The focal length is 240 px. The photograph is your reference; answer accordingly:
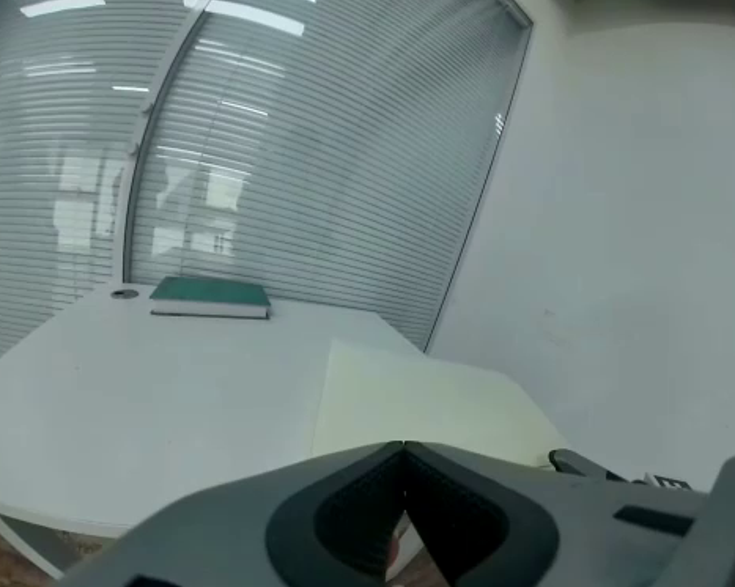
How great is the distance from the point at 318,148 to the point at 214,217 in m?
0.334

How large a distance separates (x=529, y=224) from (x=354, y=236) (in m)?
0.659

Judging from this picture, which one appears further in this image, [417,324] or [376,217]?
[417,324]

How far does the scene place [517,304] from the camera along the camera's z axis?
82.0 cm

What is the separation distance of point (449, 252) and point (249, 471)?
2.950 feet

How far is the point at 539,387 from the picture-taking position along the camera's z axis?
0.742 m

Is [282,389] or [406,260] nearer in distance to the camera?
[282,389]

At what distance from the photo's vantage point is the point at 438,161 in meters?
0.766

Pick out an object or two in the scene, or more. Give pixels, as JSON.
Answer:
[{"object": "board", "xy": [430, 403]}]

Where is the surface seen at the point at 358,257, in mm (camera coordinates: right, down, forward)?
(-31, -117, 773)

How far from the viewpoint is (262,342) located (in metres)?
0.446

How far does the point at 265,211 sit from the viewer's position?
63.8 centimetres

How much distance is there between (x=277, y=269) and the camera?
2.282 feet

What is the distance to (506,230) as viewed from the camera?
0.837 m

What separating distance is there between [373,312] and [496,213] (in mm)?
628

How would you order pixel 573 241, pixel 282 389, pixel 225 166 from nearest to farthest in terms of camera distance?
pixel 282 389, pixel 225 166, pixel 573 241

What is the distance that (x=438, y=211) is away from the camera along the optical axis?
827 millimetres

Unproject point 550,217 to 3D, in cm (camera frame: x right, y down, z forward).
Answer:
(66.9, -30.8, 72.8)
